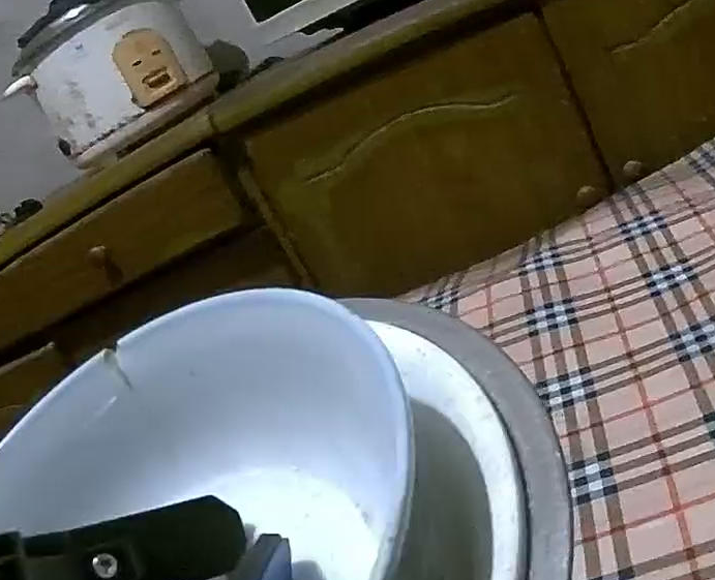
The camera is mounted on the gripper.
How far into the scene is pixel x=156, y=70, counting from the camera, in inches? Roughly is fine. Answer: 41 in
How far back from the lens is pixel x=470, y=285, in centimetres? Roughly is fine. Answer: 71 cm
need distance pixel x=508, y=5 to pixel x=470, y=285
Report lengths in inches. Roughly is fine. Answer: 12 in
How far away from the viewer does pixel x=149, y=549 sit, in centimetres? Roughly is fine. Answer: 14 cm
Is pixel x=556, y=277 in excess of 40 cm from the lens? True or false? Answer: True
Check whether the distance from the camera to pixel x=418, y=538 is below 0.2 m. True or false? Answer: True
